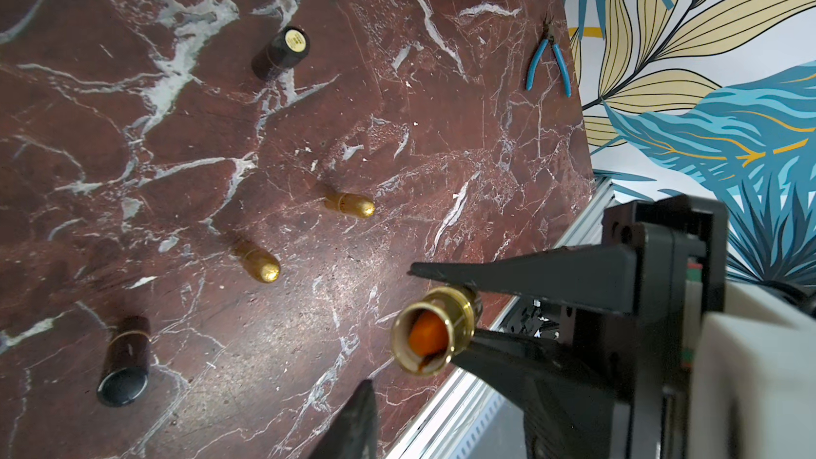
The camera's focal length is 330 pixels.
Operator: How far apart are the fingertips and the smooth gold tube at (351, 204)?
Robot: 20.1 centimetres.
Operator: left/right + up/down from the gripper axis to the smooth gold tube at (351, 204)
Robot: 8.1 centimetres left, then 3.3 centimetres down.
